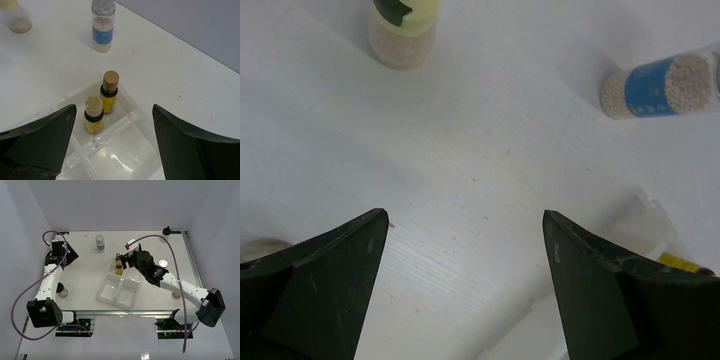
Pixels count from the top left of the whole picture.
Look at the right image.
distance between the yellow-capped beige bottle at (401, 30) and the blue-labelled jar at (656, 84): 24.5 centimetres
true distance pixel (258, 341) to pixel (469, 60): 30.2 centimetres
depth of the blue-labelled jar at (656, 84): 28.8 centimetres
spatial distance pixel (703, 228) to pixel (430, 306): 42.3 centimetres
depth to the yellow-capped beige bottle at (401, 30): 21.1 centimetres
